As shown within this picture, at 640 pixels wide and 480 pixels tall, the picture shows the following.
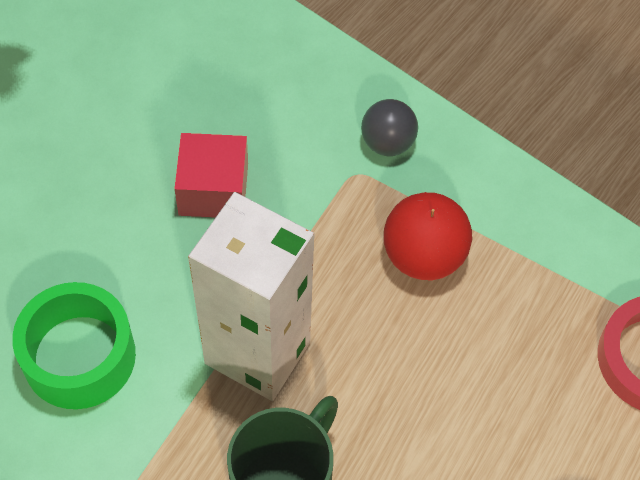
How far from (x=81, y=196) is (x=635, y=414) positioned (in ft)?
1.771

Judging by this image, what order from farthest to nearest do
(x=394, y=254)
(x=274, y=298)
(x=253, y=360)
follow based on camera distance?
(x=394, y=254) → (x=253, y=360) → (x=274, y=298)

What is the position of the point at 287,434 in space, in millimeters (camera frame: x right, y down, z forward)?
(-26, 157, 979)

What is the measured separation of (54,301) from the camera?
104.1cm

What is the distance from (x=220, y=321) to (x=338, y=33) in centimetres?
40.7

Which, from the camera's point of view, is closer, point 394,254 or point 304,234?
point 304,234

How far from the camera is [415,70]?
7.086 ft

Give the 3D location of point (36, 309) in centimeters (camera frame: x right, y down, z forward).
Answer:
(-24.1, 5.9, 103.1)

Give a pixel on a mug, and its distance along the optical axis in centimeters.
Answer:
[284, 445], 100.4 centimeters

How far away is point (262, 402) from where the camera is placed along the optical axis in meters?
1.045

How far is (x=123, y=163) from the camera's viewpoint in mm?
1159

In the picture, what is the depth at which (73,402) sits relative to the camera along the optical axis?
1.025 metres

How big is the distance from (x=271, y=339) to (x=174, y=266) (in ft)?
0.680

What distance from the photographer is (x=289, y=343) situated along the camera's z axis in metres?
0.996

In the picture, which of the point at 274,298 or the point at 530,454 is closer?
the point at 274,298

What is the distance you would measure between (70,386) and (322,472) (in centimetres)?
21.9

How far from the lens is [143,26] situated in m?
1.238

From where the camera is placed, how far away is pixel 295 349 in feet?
3.373

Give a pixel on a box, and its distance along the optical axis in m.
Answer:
(253, 294), 0.876 m
